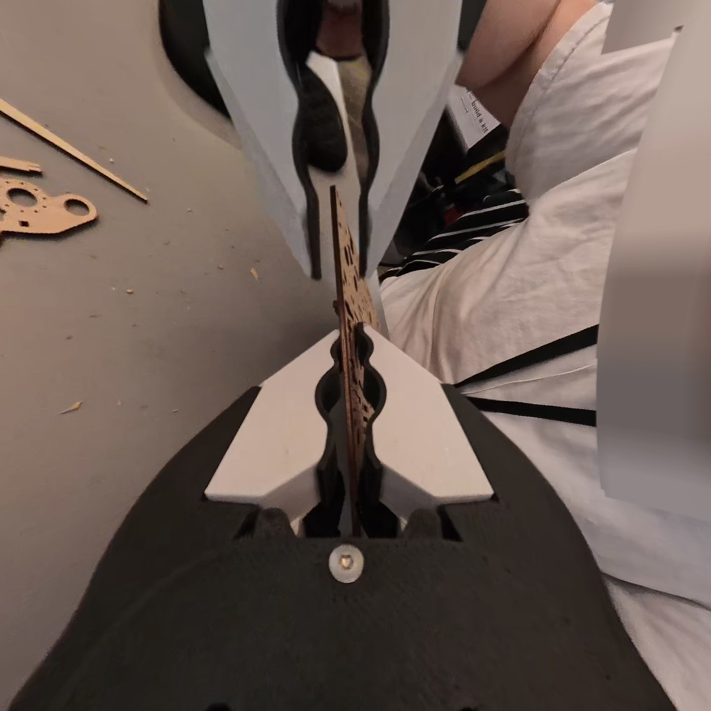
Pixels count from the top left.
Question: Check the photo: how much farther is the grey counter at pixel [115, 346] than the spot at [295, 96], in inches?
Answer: The gap is 3.1 in.

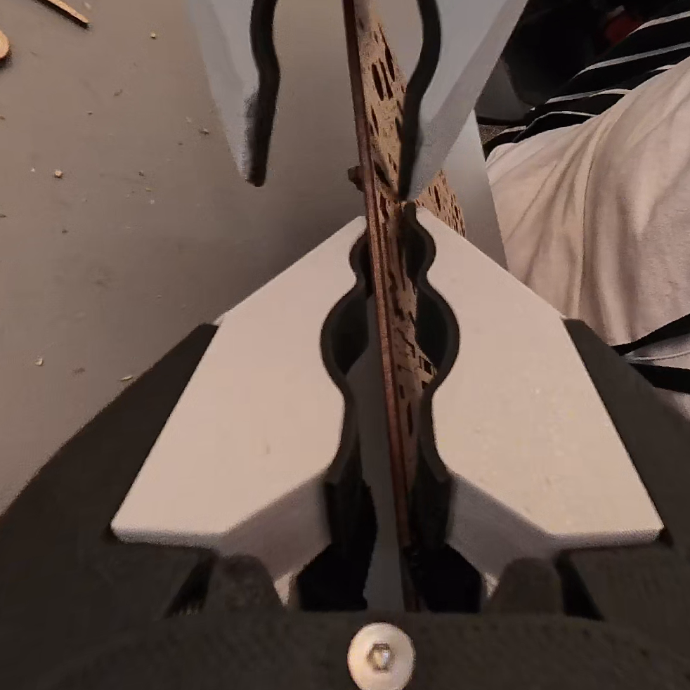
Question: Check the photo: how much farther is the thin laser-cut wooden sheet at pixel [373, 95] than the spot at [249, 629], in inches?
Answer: The gap is 3.1 in.

